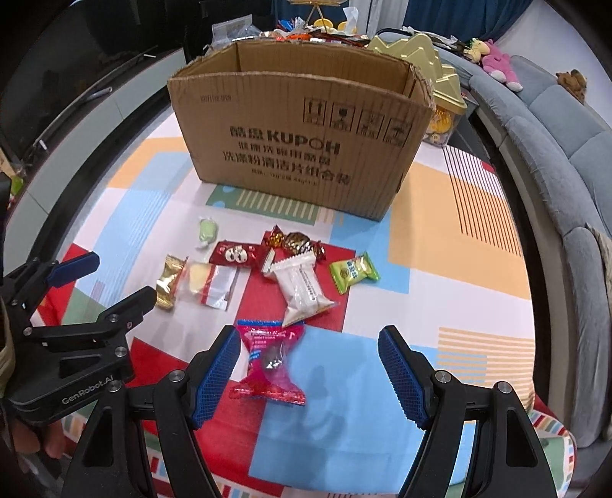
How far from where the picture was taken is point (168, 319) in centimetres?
19.7

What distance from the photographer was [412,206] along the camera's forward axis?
27.3 cm

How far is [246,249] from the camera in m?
0.21

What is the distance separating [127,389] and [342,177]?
0.725 feet

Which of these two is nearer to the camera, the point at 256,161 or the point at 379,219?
the point at 256,161

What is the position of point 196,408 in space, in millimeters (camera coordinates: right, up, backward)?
(-38, -49, -62)

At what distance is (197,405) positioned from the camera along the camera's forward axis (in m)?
0.06

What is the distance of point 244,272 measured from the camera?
0.22m

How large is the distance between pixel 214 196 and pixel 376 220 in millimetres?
194

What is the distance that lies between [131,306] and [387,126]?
21.4cm

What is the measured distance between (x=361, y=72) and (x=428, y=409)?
32.0 centimetres

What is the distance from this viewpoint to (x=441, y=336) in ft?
0.67

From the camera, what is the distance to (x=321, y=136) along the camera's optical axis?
0.17 meters

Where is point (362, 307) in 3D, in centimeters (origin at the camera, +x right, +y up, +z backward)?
(5.0, -4.1, -21.4)

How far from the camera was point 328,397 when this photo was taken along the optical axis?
0.584ft

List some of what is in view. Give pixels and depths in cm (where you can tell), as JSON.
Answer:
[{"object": "gold packet", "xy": [170, 282], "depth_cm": 20.4}, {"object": "white packet", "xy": [304, 293], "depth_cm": 18.6}, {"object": "green packet", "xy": [354, 272], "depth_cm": 21.4}, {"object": "gold box", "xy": [428, 61]}, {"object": "pink packet", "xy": [270, 360], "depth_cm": 16.3}, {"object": "open cardboard box", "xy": [302, 142], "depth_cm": 18.1}]

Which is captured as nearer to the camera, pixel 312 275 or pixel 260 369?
pixel 260 369

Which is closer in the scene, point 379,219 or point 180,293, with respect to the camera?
point 180,293
